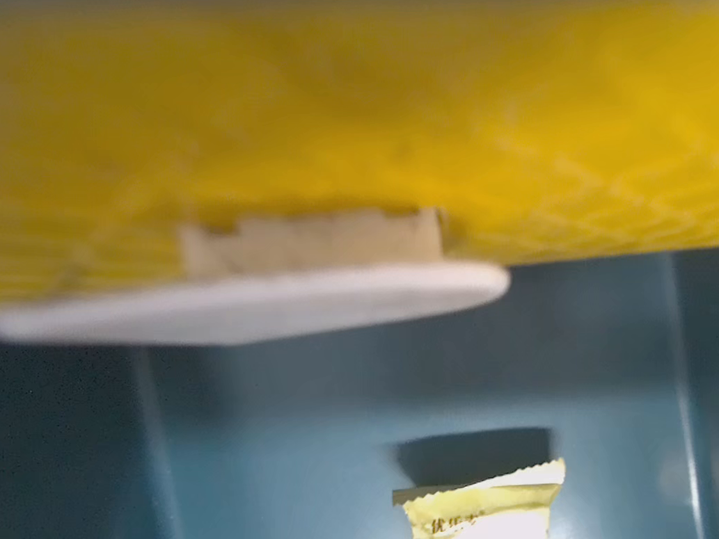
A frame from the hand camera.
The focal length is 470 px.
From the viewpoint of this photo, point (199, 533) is 7.7 in away.
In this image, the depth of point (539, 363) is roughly 6.9 in.
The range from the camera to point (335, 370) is 7.6 in.
